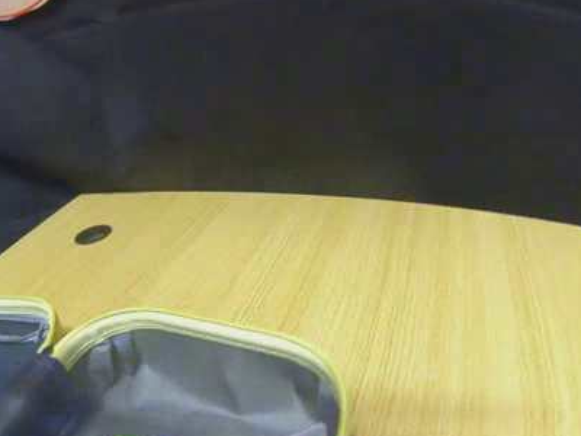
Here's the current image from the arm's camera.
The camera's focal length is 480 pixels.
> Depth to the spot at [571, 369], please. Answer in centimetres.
Depth: 31.9 cm.
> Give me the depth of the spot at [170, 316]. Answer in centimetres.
Estimated at 30.7 cm.
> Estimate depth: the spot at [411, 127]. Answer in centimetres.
Roughly 50.4 cm from the viewpoint.
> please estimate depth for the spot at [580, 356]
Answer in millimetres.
I'd say 331 mm.
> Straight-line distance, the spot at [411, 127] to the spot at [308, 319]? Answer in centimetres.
Straight line: 26.8 cm.
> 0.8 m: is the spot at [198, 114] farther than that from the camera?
nope
